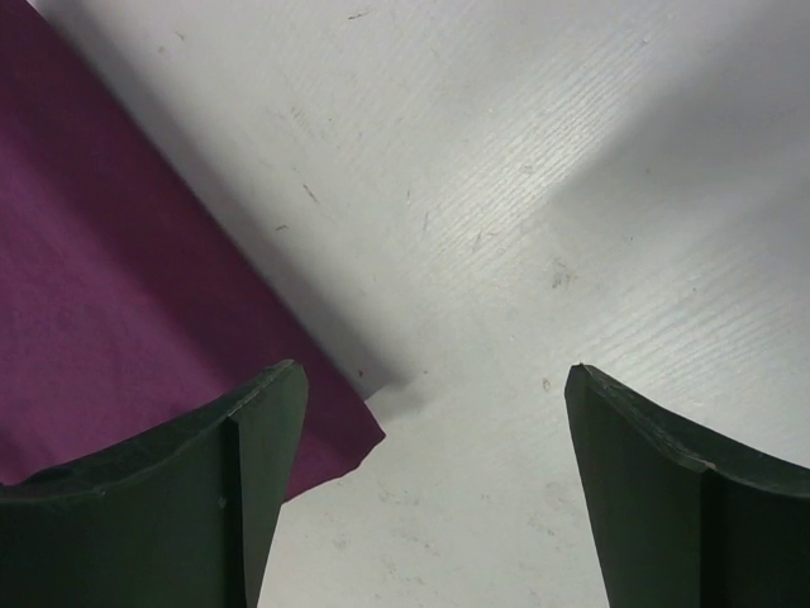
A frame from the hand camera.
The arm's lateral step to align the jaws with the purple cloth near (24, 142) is seven inches left.
